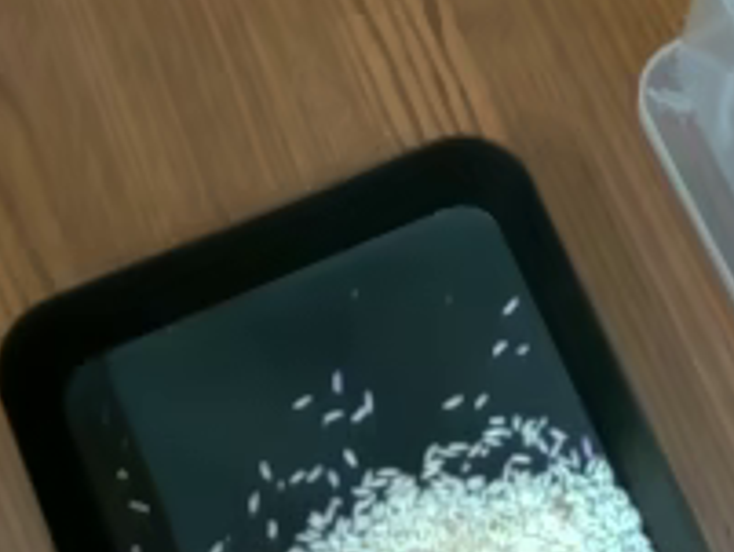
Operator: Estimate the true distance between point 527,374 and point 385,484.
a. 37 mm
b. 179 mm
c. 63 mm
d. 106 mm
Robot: c. 63 mm
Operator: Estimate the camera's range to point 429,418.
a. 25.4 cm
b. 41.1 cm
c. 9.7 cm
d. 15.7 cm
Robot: b. 41.1 cm
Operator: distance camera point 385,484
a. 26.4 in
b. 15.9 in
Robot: b. 15.9 in
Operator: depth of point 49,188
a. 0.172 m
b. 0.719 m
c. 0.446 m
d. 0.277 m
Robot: c. 0.446 m
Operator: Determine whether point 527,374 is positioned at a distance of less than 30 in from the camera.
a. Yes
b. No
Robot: a. Yes
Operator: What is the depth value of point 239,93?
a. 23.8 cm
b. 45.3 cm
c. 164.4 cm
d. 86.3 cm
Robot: b. 45.3 cm
